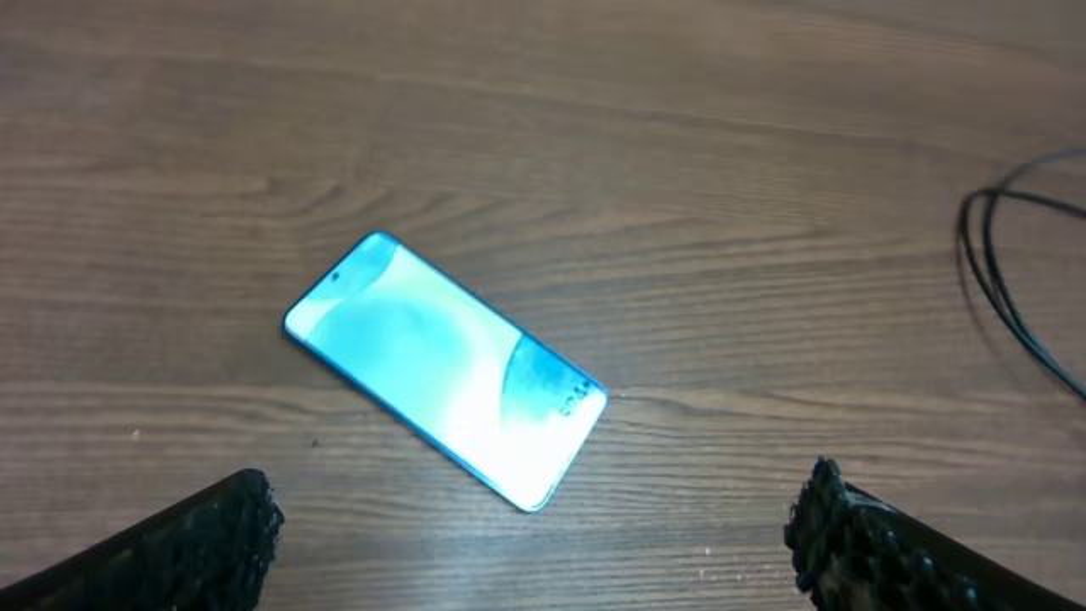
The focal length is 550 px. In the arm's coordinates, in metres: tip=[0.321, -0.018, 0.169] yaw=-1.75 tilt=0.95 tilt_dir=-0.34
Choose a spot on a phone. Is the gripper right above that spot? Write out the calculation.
Phone: at (496, 399)
Where the gripper would land: (453, 554)
Gap right in the picture ~ 0.014 m
Gap up in the picture ~ 0.071 m
Picture right, in the arm's axes = (cos(yaw), sin(yaw)) = (cos(-1.75), sin(-1.75)) = (-0.178, -0.984)
Picture up, in the arm's axes = (-sin(yaw), cos(yaw)) = (0.984, -0.178)
Move = gap right * picture right + gap up * picture up = 0.014 * (-0.178, -0.984) + 0.071 * (0.984, -0.178) = (0.067, -0.026) m
New position = tip + move = (0.321, -0.018) + (0.067, -0.026) = (0.388, -0.044) m
Length of the move = sqrt(0.067**2 + (-0.026)**2) = 0.072 m
Lined up (within 0.02 m)? 0.072 >= 0.02, so no
